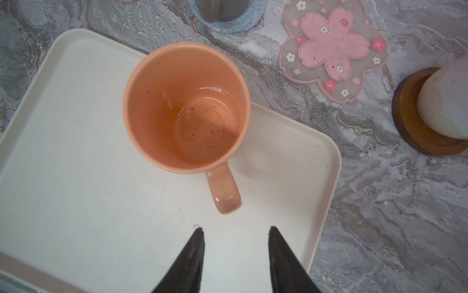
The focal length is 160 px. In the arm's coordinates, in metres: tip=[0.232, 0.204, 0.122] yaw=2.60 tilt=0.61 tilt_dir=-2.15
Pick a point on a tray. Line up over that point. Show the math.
Tray: at (76, 177)
Spot straight below the gripper: (231, 200)
Error right in the image ≈ -0.188 m
Error up in the image ≈ 0.028 m
Image right, in the arm's axes = (cos(yaw), sin(yaw)) = (cos(2.60), sin(2.60)) = (-0.857, 0.516)
Image up, in the arm's axes = (-sin(yaw), cos(yaw)) = (-0.516, -0.857)
Move = error right * image right + error up * image up = -0.188 * (-0.857, 0.516) + 0.028 * (-0.516, -0.857) = (0.147, -0.121) m
Target = tip + move = (0.232, 0.204) + (0.147, -0.121) = (0.379, 0.083) m
Distance to move = sqrt(0.147^2 + (-0.121)^2) = 0.190 m
Lined up before moving (within 0.02 m)? 0.190 >= 0.02, so no
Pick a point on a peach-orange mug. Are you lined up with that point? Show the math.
Peach-orange mug: at (187, 107)
Spot straight below the gripper: (231, 200)
Error right in the image ≈ -0.052 m
Error up in the image ≈ 0.104 m
Image right, in the arm's axes = (cos(yaw), sin(yaw)) = (cos(2.60), sin(2.60)) = (-0.857, 0.516)
Image up, in the arm's axes = (-sin(yaw), cos(yaw)) = (-0.516, -0.857)
Move = error right * image right + error up * image up = -0.052 * (-0.857, 0.516) + 0.104 * (-0.516, -0.857) = (-0.009, -0.116) m
Target = tip + move = (0.232, 0.204) + (-0.009, -0.116) = (0.223, 0.088) m
Distance to move = sqrt((-0.009)^2 + (-0.116)^2) = 0.116 m
Lined up (within 0.02 m)? 0.116 >= 0.02, so no
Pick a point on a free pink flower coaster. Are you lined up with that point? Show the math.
Free pink flower coaster: at (331, 48)
Spot straight below the gripper: (231, 200)
Error right in the image ≈ 0.140 m
Error up in the image ≈ 0.189 m
Image right, in the arm's axes = (cos(yaw), sin(yaw)) = (cos(2.60), sin(2.60)) = (-0.857, 0.516)
Image up, in the arm's axes = (-sin(yaw), cos(yaw)) = (-0.516, -0.857)
Move = error right * image right + error up * image up = 0.140 * (-0.857, 0.516) + 0.189 * (-0.516, -0.857) = (-0.218, -0.090) m
Target = tip + move = (0.232, 0.204) + (-0.218, -0.090) = (0.014, 0.114) m
Distance to move = sqrt((-0.218)^2 + (-0.090)^2) = 0.236 m
Lined up (within 0.02 m)? 0.236 >= 0.02, so no
